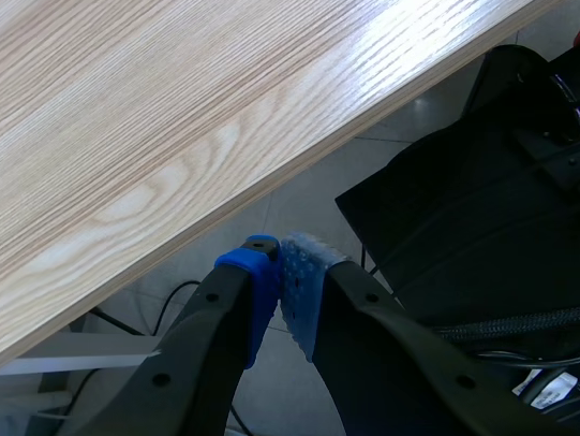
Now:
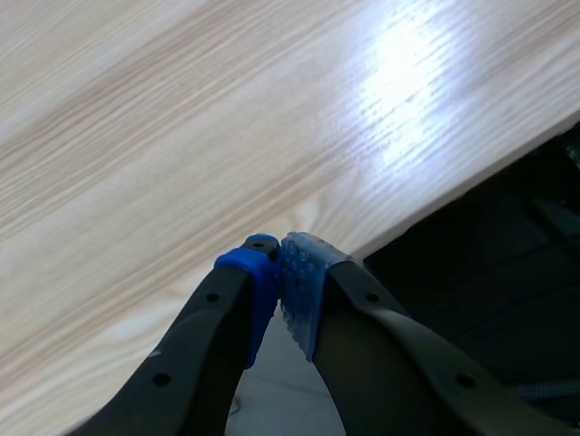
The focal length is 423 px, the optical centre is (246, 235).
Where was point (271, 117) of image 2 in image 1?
[198, 36]
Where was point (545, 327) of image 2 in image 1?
[514, 264]
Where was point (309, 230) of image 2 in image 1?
[227, 154]
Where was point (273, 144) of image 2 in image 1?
[198, 65]
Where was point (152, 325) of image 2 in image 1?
[76, 254]
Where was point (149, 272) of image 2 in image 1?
[75, 202]
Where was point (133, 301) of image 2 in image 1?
[59, 231]
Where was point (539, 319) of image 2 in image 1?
[509, 257]
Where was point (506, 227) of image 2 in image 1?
[483, 162]
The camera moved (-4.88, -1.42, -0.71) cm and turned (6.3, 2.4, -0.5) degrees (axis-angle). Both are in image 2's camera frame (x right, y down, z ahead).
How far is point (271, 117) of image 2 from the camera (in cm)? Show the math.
Same point in image 1: (198, 36)
Lens distortion: small
Without the rotation = (198, 36) rotated by (-6.3, -2.4, 0.5) degrees = (184, 89)
Shift in x = 184 − 271 = -87 px
Pixels from centre = 184 − 246 = -62 px
Depth = (focal length × move right − pixels from centre × move ahead) / shift = (423 × (-4.88) − (-62) × (-0.71)) / (-87) = (-2064.24 − 44.02) / (-87) = -2108.26 / (-87) = 24.2 cm
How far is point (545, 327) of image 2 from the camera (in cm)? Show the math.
Same point in image 1: (514, 264)
Lens distortion: small
Without the rotation = (514, 264) rotated by (-6.3, -2.4, 0.5) degrees = (493, 312)
Shift in x = 493 − 545 = -52 px
Pixels from centre = 493 − 246 = 247 px
Depth = (focal length × move right − pixels from centre × move ahead) / shift = (423 × (-4.88) − 247 × (-0.71)) / (-52) = (-2064.24 − (-175.37)) / (-52) = -1888.87 / (-52) = 36.3 cm
